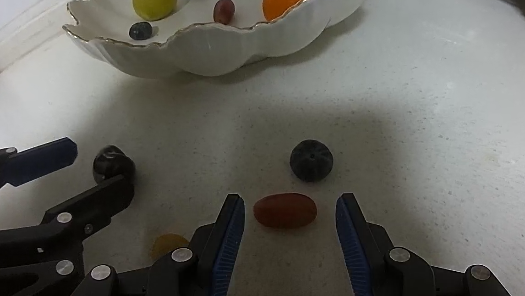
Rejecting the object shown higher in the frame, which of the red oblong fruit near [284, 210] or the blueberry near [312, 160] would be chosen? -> the red oblong fruit
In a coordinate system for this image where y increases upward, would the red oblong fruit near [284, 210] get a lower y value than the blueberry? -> yes
